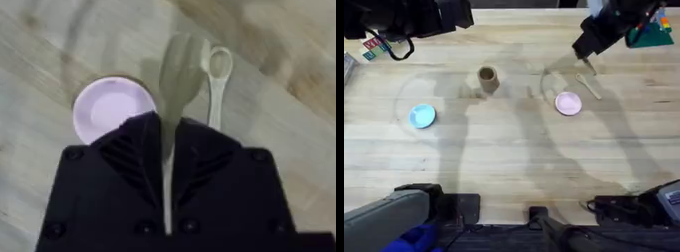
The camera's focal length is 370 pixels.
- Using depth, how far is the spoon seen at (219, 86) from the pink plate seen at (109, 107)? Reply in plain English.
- The distance is about 4.2 inches.
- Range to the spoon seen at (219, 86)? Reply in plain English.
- I'd say 13.7 inches.
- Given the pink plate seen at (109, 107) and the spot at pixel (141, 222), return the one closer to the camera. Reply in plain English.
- I'd say the spot at pixel (141, 222).
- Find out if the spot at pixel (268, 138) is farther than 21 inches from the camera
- Nope
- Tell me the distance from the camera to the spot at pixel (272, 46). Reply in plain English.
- 13.4 inches, roughly.
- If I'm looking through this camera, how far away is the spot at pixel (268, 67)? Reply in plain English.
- That's 13.7 inches.
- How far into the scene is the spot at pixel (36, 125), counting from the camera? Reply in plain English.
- Around 14.0 inches.
